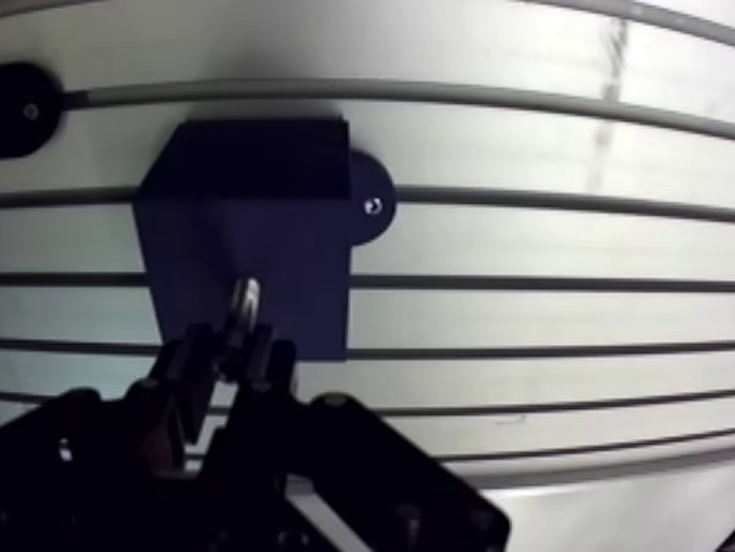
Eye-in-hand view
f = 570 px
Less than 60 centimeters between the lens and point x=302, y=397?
Yes
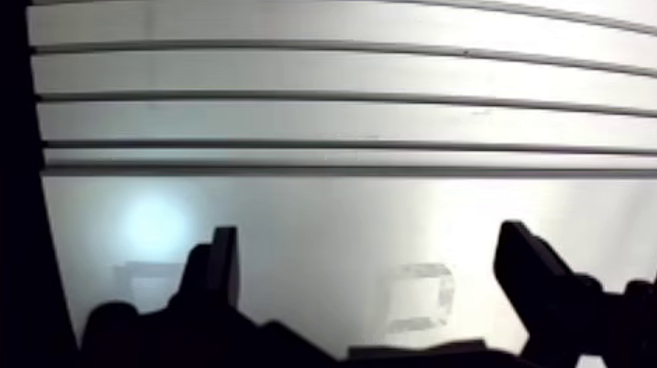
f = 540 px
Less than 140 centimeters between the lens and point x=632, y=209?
Yes
